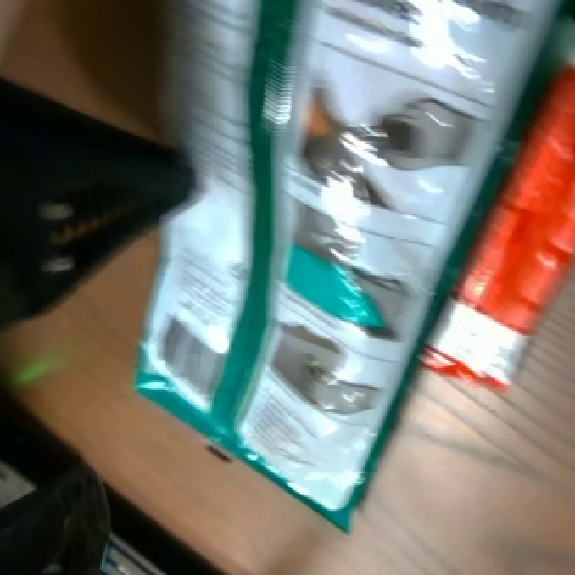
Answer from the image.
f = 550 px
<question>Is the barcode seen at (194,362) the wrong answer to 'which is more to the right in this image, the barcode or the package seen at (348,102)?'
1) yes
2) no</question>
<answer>1</answer>
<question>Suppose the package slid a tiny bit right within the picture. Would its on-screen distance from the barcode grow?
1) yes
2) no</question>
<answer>1</answer>
